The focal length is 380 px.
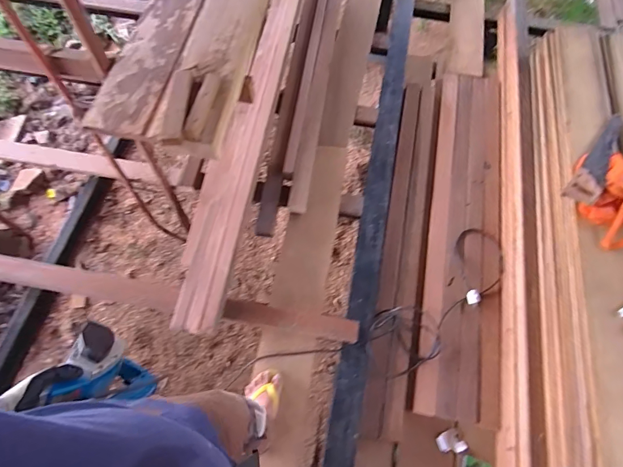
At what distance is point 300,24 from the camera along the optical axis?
193.3cm

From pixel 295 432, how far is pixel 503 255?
1.027 metres

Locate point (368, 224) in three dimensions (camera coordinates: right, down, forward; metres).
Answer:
(0.231, -0.037, 1.509)

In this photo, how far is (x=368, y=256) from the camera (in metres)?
1.448

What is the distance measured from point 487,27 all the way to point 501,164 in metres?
1.194

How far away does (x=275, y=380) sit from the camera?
4.036 feet

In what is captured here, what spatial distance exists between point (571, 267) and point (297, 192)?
1015 mm

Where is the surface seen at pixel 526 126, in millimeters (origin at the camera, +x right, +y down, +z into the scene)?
(979, -485, 1684)

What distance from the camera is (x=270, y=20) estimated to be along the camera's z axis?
1841 millimetres

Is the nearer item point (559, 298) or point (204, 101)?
point (204, 101)

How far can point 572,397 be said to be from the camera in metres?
1.110

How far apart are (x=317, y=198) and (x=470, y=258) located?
0.661 metres

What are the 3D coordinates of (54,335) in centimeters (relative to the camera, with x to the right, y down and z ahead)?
(-153.9, 61.3, 230.6)

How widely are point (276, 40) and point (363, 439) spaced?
1760 mm

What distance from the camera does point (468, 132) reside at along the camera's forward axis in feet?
5.828

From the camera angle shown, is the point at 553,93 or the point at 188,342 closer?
the point at 553,93

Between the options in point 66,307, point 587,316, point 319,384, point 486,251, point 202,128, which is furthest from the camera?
point 66,307

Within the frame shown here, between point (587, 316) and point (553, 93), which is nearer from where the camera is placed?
point (587, 316)

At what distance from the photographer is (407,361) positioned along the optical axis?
1333mm

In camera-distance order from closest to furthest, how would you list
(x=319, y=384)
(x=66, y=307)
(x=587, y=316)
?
(x=587, y=316), (x=319, y=384), (x=66, y=307)

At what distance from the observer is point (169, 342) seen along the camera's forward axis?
87.99 inches

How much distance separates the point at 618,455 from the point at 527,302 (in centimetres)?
48.4

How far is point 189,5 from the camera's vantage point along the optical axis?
1166 mm
